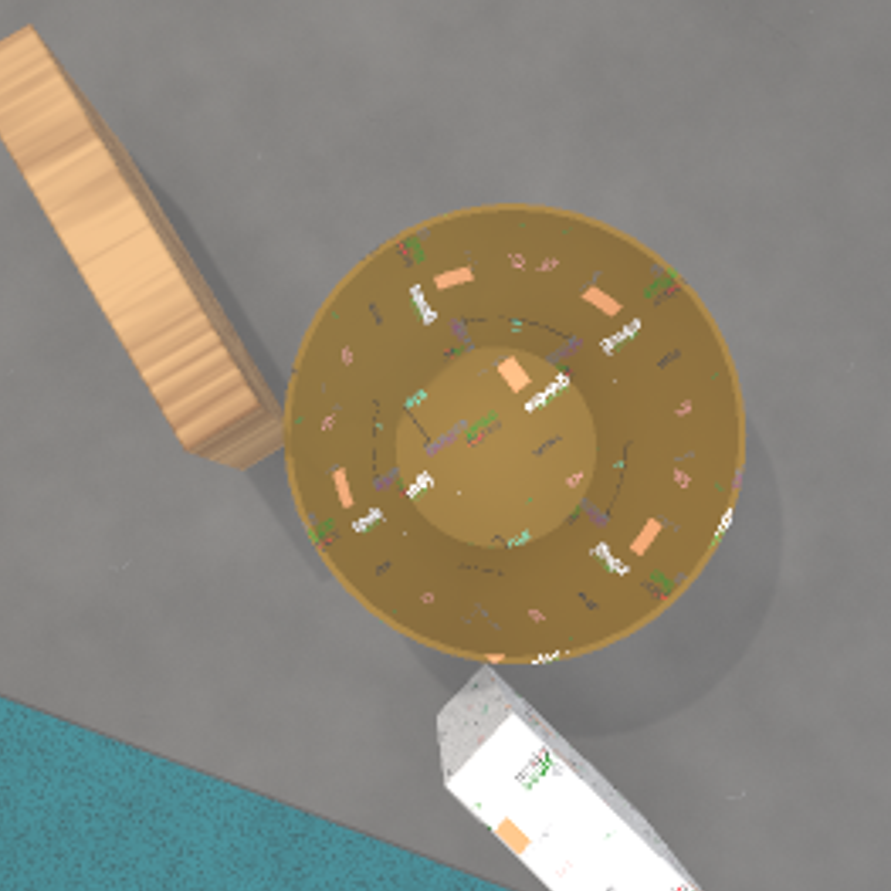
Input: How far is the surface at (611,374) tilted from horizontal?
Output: approx. 64°
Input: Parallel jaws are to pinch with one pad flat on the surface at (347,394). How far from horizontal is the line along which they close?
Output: approx. 24°
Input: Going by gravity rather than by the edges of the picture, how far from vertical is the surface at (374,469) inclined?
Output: approx. 26°
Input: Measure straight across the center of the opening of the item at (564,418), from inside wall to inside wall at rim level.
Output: approx. 0.140 m
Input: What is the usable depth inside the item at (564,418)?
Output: approx. 0.072 m
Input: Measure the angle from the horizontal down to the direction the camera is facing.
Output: approx. 85°
